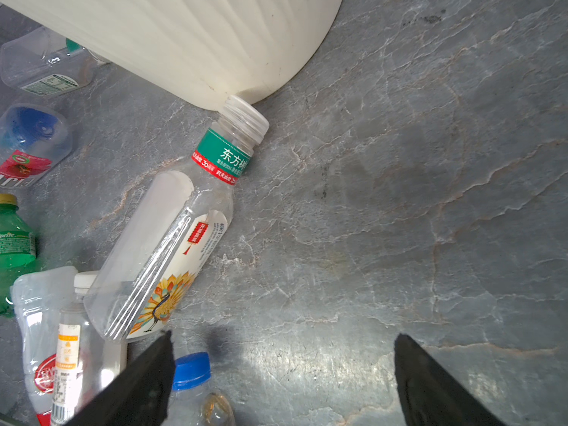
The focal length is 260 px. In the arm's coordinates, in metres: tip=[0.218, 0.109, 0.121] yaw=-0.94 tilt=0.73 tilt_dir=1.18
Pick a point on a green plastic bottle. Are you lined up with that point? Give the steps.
Green plastic bottle: pixel (3, 241)
Where the gripper would land, going straight down: (342, 294)
Gap right in the picture ≈ -0.441 m
Gap up in the picture ≈ 0.039 m
Picture right, in the arm's axes = (cos(yaw), sin(yaw)) = (cos(-0.94), sin(-0.94)) = (0.590, -0.808)
Picture up, in the arm's axes = (-sin(yaw), cos(yaw)) = (0.808, 0.590)
Move = gap right × picture right + gap up × picture up = -0.441 × (0.590, -0.808) + 0.039 × (0.808, 0.590) = (-0.229, 0.379) m
New position = tip + move = (0.218, 0.109) + (-0.229, 0.379) = (-0.011, 0.488) m
Distance to move = √((-0.229)² + 0.379²) = 0.443 m
Lined up (within 0.02 m)? 0.443 ≥ 0.02, so no
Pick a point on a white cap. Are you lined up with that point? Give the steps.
White cap: pixel (79, 282)
Where the gripper would land, going straight down: (342, 294)
Gap right in the picture ≈ -0.250 m
Gap up in the picture ≈ 0.000 m
Picture right, in the arm's axes = (cos(yaw), sin(yaw)) = (cos(-0.94), sin(-0.94)) = (0.590, -0.808)
Picture up, in the arm's axes = (-sin(yaw), cos(yaw)) = (0.808, 0.590)
Move = gap right × picture right + gap up × picture up = -0.250 × (0.590, -0.808) + 0.000 × (0.808, 0.590) = (-0.147, 0.202) m
New position = tip + move = (0.218, 0.109) + (-0.147, 0.202) = (0.071, 0.311) m
Distance to move = √((-0.147)² + 0.202²) = 0.250 m
Lined up (within 0.02 m)? 0.250 ≥ 0.02, so no
